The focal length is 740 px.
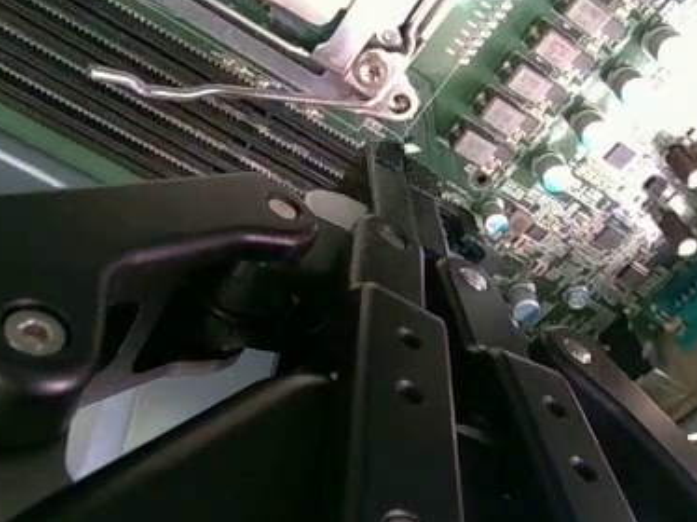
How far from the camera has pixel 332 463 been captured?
0.248 ft

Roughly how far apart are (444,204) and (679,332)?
0.282 feet

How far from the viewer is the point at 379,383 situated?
0.085 m

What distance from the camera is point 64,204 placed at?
9.0cm

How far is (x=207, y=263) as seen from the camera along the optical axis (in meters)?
0.102

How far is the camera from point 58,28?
172 millimetres

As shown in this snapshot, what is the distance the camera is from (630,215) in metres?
0.210

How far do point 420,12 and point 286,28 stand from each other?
3.2 centimetres

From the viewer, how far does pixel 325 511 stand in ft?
0.228

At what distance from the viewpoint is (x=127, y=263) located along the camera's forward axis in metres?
0.088

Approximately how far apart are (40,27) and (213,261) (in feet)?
0.343

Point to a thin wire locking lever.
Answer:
(187,92)

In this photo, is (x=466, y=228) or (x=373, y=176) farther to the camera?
(x=466, y=228)

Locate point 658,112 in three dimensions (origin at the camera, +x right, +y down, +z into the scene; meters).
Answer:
(0.081, -0.039, 0.192)

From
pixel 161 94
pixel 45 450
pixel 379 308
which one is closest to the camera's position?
pixel 45 450

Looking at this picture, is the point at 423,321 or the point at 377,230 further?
the point at 377,230

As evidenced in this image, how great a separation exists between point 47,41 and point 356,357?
0.130 m

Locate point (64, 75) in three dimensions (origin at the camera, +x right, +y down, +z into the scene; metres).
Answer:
(-0.071, -0.046, 0.179)
